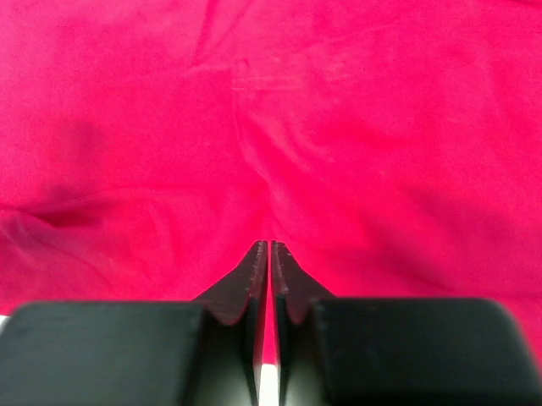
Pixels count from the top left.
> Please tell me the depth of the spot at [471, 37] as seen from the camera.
Somewhere near 0.211 m.
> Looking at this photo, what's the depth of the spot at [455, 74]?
Estimated at 0.214 m.
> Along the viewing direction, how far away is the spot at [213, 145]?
That's 0.248 m.
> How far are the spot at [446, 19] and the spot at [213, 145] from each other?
Roughly 0.177 m.
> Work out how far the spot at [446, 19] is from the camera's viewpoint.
I'd estimate 0.214 m.
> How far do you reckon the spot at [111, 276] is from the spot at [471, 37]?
Approximately 0.313 m.
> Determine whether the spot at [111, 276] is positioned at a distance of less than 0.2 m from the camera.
no
